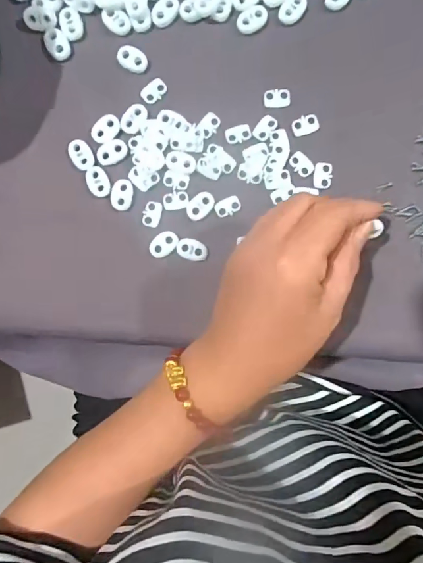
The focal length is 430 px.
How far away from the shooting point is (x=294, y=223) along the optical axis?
0.24 metres

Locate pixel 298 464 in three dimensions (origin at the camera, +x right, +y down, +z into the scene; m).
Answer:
(0.060, 0.127, 0.295)

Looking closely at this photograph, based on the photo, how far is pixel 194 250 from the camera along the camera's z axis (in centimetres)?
31.2

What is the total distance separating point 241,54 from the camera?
1.001 ft

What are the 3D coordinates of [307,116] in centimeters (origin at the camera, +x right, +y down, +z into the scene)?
(6.9, -11.9, 30.6)

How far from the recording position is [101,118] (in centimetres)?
30.4

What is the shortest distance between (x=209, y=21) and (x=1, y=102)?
0.526ft

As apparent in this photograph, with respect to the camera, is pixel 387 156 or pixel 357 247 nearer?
pixel 357 247

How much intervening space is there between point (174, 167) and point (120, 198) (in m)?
0.05

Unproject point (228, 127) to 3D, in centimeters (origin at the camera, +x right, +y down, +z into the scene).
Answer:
(1.2, -11.2, 30.9)

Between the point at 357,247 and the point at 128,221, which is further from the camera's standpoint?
the point at 128,221

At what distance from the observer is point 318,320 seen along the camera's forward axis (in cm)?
24.2

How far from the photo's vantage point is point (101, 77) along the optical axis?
305 mm

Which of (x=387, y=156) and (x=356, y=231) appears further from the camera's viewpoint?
(x=387, y=156)

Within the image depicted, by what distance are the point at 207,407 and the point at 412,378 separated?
0.27 metres

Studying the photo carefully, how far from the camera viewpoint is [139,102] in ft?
1.00

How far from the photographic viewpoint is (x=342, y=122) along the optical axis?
309 millimetres

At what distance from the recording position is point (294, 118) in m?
0.31

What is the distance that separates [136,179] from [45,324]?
5.01 inches

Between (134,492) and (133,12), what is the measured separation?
325 mm

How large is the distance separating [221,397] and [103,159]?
0.19m
